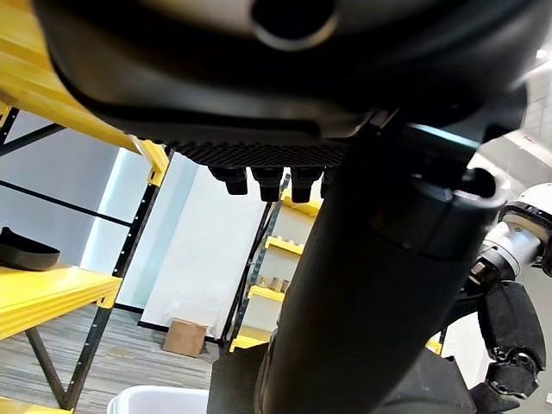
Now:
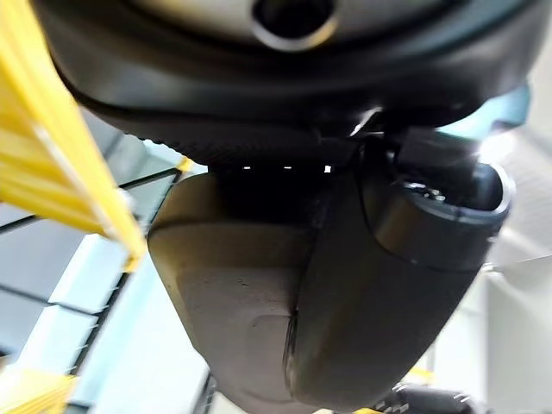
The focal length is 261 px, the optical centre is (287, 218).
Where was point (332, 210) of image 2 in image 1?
on the gripper
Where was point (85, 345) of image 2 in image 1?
[122, 251]
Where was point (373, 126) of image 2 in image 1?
on the gripper
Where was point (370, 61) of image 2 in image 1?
on the gripper
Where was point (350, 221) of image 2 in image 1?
on the gripper
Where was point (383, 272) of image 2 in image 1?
on the gripper
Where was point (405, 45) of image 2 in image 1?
on the gripper
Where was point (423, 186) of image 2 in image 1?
on the gripper
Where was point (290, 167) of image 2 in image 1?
on the gripper
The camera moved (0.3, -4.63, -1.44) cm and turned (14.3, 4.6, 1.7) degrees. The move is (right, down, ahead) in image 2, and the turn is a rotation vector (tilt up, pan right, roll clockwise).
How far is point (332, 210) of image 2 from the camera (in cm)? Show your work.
Same point in image 1: it moves with the camera, so can't triangulate
Depth ≈ 6.9 cm
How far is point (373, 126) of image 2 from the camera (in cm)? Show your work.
Same point in image 1: it moves with the camera, so can't triangulate
Depth ≈ 5.7 cm
